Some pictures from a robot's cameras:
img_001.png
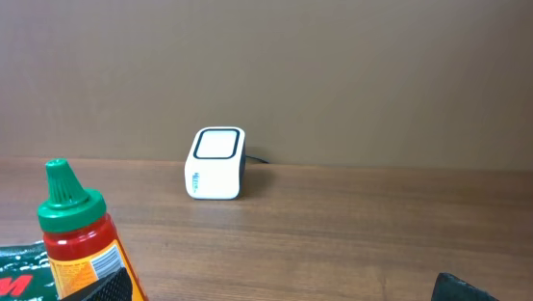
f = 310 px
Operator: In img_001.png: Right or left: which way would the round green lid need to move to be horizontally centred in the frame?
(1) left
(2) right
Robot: (2) right
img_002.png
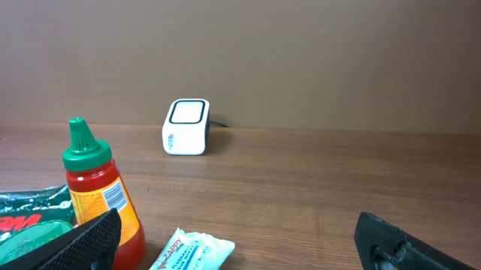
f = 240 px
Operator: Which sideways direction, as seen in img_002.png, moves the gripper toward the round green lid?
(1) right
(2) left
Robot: (2) left
